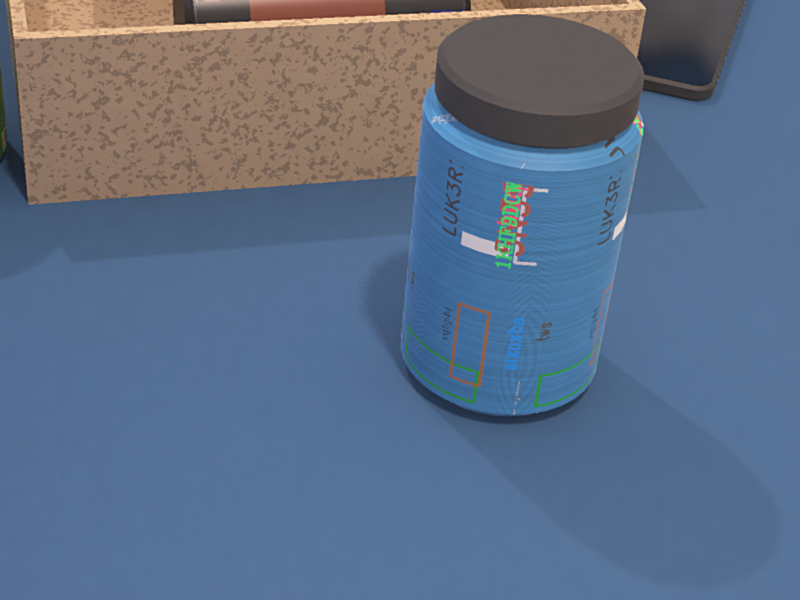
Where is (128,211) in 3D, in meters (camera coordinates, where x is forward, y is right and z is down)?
(0.613, -0.112, -0.036)

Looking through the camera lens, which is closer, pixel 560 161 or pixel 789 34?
pixel 560 161

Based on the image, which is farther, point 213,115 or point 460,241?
point 213,115

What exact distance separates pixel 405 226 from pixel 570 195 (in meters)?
0.161

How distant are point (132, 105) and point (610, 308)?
206 mm

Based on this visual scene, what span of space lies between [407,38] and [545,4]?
0.143m

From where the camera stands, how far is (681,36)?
30.07 inches

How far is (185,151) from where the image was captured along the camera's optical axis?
0.615 meters

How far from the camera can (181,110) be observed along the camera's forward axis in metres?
0.603

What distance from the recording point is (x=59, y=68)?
578 mm

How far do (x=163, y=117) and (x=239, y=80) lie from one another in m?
0.034

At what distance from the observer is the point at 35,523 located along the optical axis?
0.469 m

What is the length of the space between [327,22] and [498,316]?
16.8 cm

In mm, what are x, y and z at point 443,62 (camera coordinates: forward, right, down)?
(471, 14, -75)

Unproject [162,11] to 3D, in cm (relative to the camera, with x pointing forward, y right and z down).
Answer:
(75.4, -12.0, -14.6)

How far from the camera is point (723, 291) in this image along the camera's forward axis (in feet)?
1.964

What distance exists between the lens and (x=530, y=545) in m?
0.477

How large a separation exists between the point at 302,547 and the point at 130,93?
216 millimetres

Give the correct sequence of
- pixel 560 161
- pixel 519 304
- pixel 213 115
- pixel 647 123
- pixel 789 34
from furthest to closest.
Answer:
pixel 789 34
pixel 647 123
pixel 213 115
pixel 519 304
pixel 560 161

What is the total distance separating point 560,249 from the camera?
479 millimetres

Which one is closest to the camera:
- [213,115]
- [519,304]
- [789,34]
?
[519,304]

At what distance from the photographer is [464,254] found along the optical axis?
0.485 m
